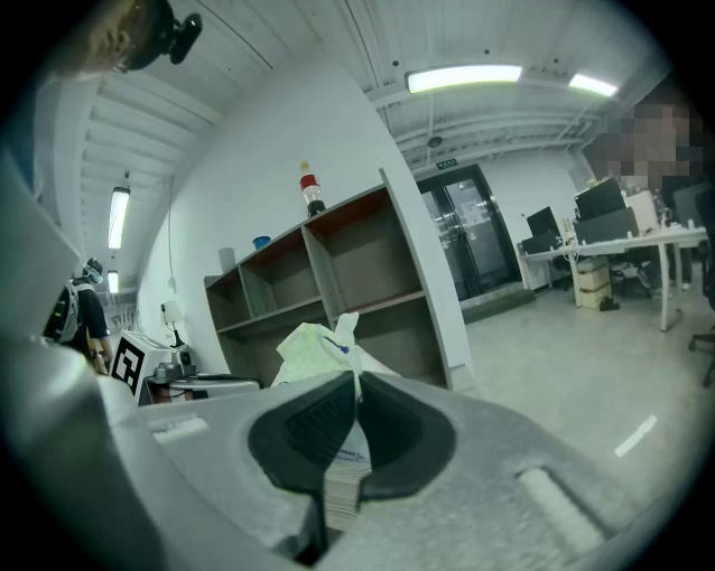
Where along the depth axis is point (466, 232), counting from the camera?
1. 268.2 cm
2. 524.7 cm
1
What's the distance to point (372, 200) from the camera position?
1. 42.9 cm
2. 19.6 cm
1
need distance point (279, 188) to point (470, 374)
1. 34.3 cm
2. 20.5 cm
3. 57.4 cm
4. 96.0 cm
4
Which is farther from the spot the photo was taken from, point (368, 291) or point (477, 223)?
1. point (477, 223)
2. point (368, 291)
1
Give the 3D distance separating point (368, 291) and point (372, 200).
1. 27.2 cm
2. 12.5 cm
1
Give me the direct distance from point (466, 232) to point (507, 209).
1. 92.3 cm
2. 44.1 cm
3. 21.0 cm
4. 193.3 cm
1
